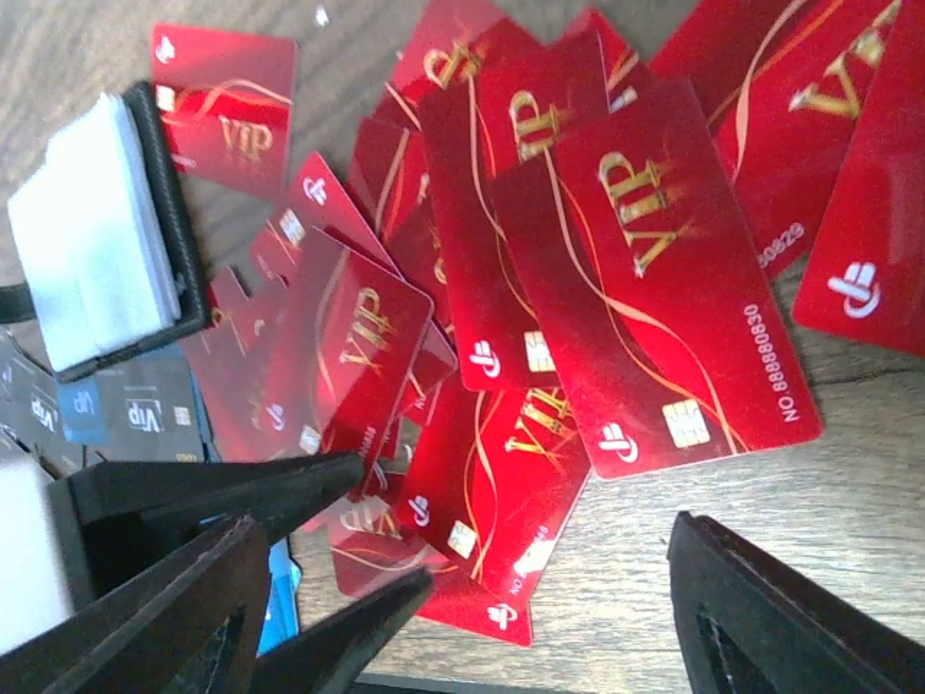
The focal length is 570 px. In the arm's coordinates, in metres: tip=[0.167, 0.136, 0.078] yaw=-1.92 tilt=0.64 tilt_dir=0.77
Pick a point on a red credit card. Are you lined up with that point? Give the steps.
Red credit card: at (223, 83)
Spot straight below the gripper: (604, 443)
Error right in the picture: about -0.149 m
Error up in the picture: about 0.112 m
Picture right, in the arm's axes = (cos(yaw), sin(yaw)) = (cos(-1.92), sin(-1.92)) = (-0.342, -0.940)
Picture up, in the arm's axes = (-sin(yaw), cos(yaw)) = (0.940, -0.342)
Move = error right * picture right + error up * picture up = -0.149 * (-0.342, -0.940) + 0.112 * (0.940, -0.342) = (0.156, 0.102) m
New position = tip + move = (0.167, 0.136) + (0.156, 0.102) = (0.323, 0.238) m
Distance to move = sqrt(0.156^2 + 0.102^2) = 0.186 m
Lined up (within 0.02 m)? 0.186 >= 0.02, so no
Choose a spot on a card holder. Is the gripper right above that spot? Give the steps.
Card holder: at (171, 210)
Spot straight below the gripper: (604, 443)
Error right in the picture: about -0.183 m
Error up in the picture: about 0.066 m
Picture right, in the arm's axes = (cos(yaw), sin(yaw)) = (cos(-1.92), sin(-1.92)) = (-0.342, -0.940)
Picture up, in the arm's axes = (-sin(yaw), cos(yaw)) = (0.940, -0.342)
Move = error right * picture right + error up * picture up = -0.183 * (-0.342, -0.940) + 0.066 * (0.940, -0.342) = (0.125, 0.149) m
New position = tip + move = (0.167, 0.136) + (0.125, 0.149) = (0.292, 0.285) m
Distance to move = sqrt(0.125^2 + 0.149^2) = 0.194 m
Lined up (within 0.02 m)? 0.194 >= 0.02, so no
